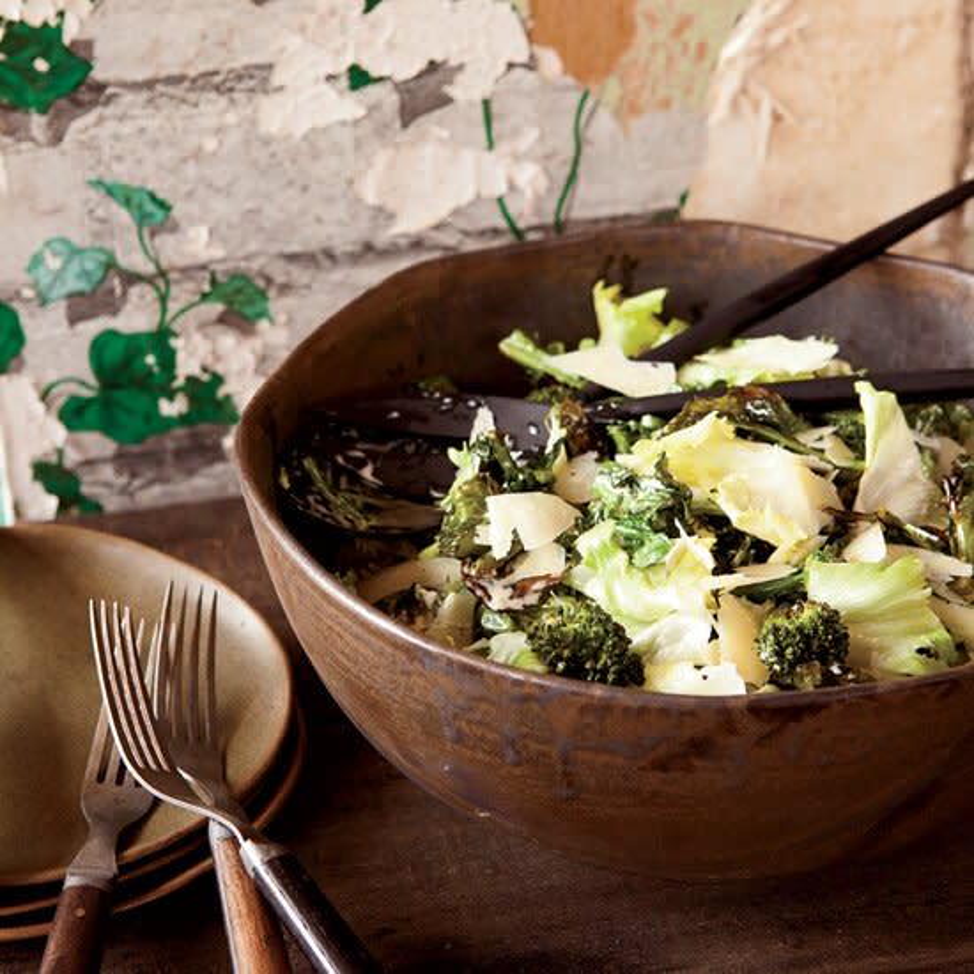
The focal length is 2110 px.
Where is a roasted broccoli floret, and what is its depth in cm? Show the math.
Location: (482, 484)
Edge pixels: (436, 548), (512, 454)
Span in pixels = √((512 - 436)² + (548 - 454)²) = 121 px
True span ≈ 4.9 cm
Depth = focal length × true span / span in pixels = 2110 × 4.9 / 121 = 85.4 cm
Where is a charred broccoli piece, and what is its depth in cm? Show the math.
Location: (583, 641)
Edge pixels: (532, 610), (643, 679)
Span in pixels = √((643 - 532)² + (679 - 610)²) = 131 px
True span ≈ 4.8 cm
Depth = focal length × true span / span in pixels = 2110 × 4.8 / 131 = 77.3 cm
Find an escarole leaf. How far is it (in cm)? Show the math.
Location: (744, 480)
Edge pixels: (641, 440), (831, 519)
Span in pixels = √((831 - 641)² + (519 - 440)²) = 206 px
True span ≈ 8.0 cm
Depth = focal length × true span / span in pixels = 2110 × 8.0 / 206 = 81.9 cm
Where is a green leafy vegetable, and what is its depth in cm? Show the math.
Location: (884, 615)
Edge pixels: (817, 562), (944, 668)
Span in pixels = √((944 - 817)² + (668 - 562)²) = 165 px
True span ≈ 6.2 cm
Depth = focal length × true span / span in pixels = 2110 × 6.2 / 165 = 79.3 cm
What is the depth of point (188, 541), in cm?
105.2
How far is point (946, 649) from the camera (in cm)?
78.3
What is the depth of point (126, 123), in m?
1.005
